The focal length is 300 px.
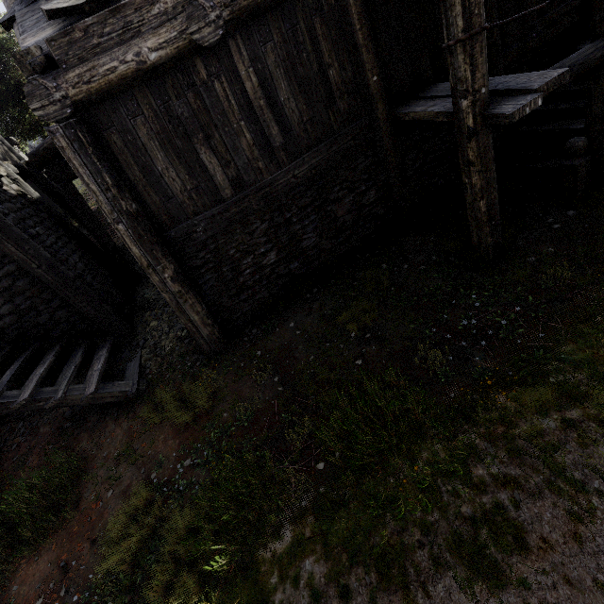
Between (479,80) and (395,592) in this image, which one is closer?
(395,592)

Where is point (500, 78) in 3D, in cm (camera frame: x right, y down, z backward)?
(287, -323, -437)

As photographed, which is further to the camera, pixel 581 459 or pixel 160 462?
pixel 160 462

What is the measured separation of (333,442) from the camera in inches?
155

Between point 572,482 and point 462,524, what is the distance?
3.30 ft

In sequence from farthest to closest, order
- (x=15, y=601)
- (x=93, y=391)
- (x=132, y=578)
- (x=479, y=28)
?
1. (x=93, y=391)
2. (x=15, y=601)
3. (x=132, y=578)
4. (x=479, y=28)

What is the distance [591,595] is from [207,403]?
16.8ft

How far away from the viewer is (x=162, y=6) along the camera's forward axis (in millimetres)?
4266

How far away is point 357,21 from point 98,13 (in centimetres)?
382

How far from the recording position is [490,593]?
2408 millimetres

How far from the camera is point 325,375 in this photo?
4898 mm

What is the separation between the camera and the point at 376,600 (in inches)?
106

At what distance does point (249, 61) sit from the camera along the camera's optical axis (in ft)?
15.8

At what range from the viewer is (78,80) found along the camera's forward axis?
427 centimetres

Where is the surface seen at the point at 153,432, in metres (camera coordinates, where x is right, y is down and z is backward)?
(-2.84, 2.50, -5.77)

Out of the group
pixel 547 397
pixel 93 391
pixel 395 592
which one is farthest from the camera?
pixel 93 391

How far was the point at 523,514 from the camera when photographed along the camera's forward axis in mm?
2658

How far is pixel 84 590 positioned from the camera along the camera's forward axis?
159 inches

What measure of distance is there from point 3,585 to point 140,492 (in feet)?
8.22

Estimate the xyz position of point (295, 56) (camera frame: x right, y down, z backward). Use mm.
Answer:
(-102, -4070, -5000)

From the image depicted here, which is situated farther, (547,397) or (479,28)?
(479,28)

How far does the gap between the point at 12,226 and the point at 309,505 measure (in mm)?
8179

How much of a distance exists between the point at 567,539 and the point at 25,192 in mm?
12378
